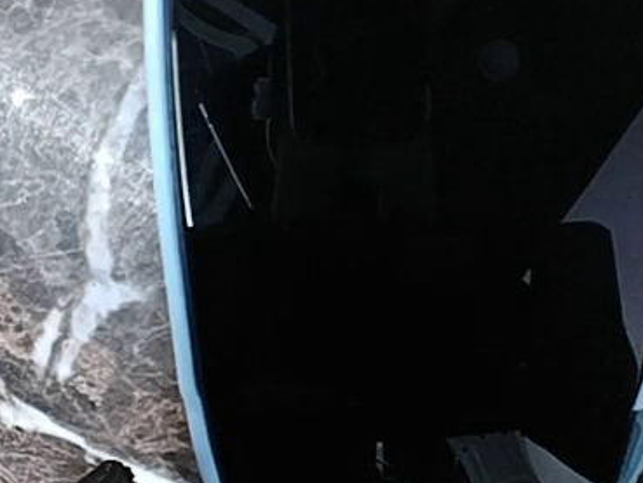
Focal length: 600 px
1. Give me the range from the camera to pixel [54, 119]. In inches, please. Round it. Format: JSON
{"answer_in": 4}
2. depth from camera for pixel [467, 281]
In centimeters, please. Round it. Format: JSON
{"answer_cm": 8}
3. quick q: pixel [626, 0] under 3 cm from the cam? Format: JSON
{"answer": false}
